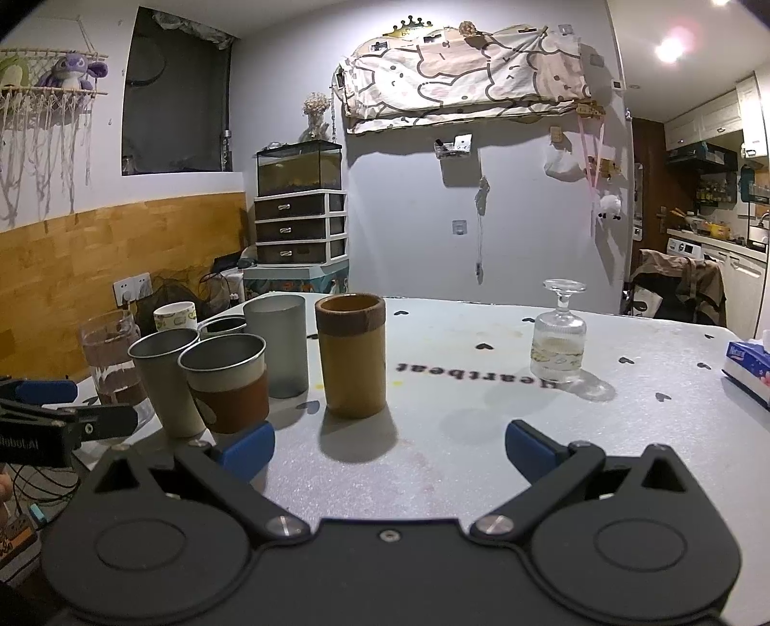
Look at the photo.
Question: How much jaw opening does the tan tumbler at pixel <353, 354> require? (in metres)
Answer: 0.068

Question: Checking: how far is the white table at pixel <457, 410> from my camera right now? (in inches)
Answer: 15.5

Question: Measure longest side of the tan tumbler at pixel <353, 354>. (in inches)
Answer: 5.5

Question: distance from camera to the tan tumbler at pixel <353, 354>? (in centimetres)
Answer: 35.5

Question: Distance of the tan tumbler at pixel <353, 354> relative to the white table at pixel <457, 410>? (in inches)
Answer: 5.3

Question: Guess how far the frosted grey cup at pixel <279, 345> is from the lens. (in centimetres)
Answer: 40.1

